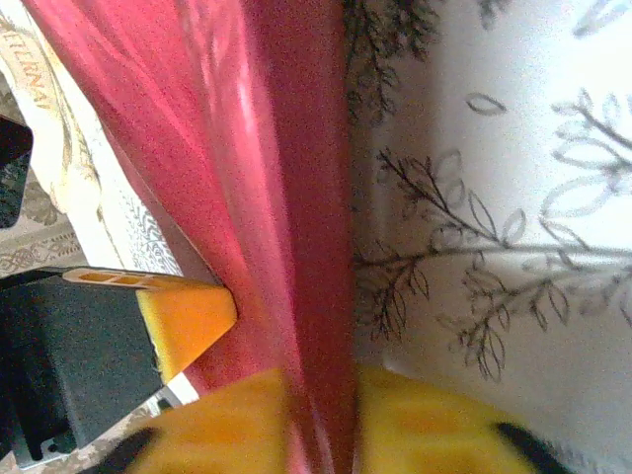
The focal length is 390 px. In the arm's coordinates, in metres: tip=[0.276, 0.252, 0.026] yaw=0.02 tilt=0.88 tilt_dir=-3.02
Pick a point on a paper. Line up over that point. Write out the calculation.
Paper: pixel (248, 148)
Where the gripper would land: (365, 354)
Offset right in the image ≈ -0.005 m
Offset up in the image ≈ 0.059 m
Image right, in the arm's axes = (cos(yaw), sin(yaw)) = (cos(0.02), sin(0.02)) = (1.000, 0.020)
Image up, in the arm's axes = (-sin(yaw), cos(yaw)) = (-0.020, 1.000)
Move = offset right × image right + offset up × image up = -0.005 × (1.000, 0.020) + 0.059 × (-0.020, 1.000) = (-0.006, 0.059) m
Goal = tip + move = (0.276, 0.252) + (-0.006, 0.059) = (0.270, 0.311) m
Distance to move = √((-0.006)² + 0.059²) = 0.059 m
Lined up to begin with (within 0.02 m)? 0.059 ≥ 0.02, so no
